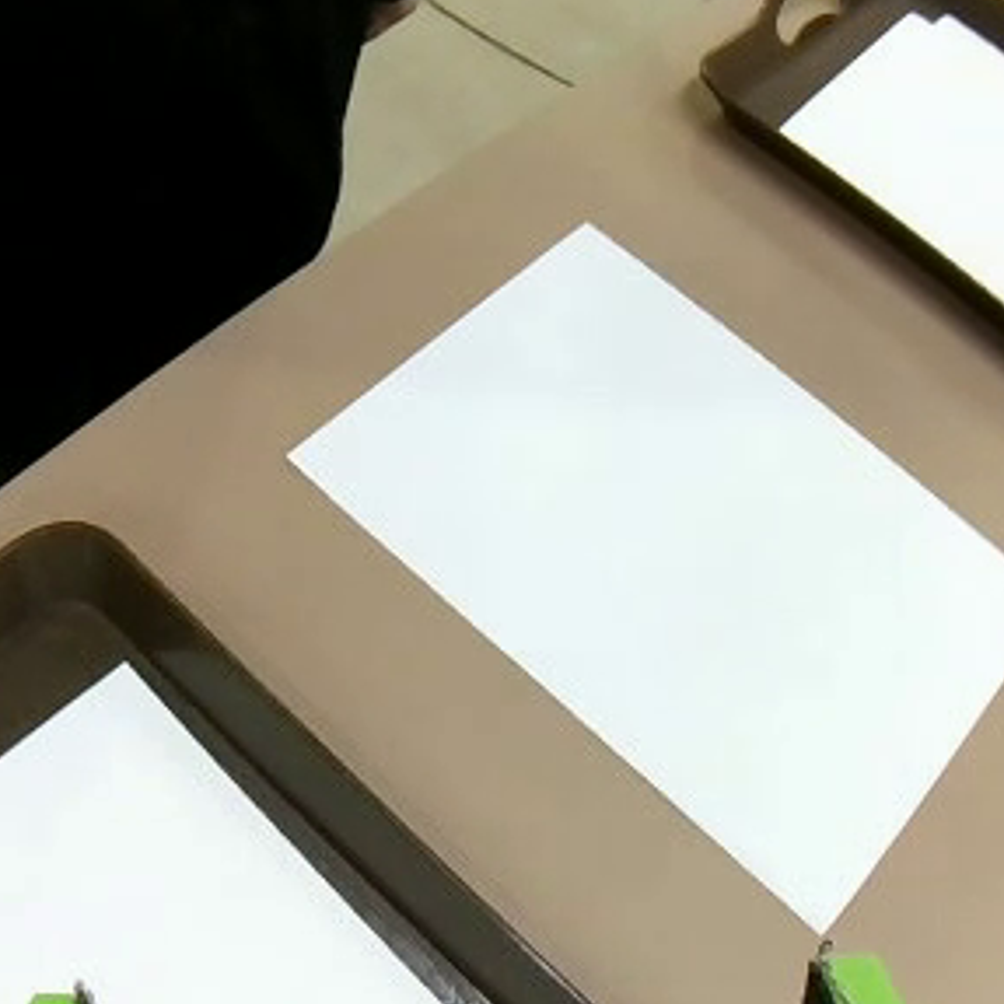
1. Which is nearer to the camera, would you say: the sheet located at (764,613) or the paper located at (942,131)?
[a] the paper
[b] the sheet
[b]
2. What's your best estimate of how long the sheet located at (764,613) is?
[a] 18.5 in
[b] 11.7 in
[b]
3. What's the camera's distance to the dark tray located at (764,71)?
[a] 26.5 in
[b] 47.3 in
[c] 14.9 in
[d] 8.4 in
[a]
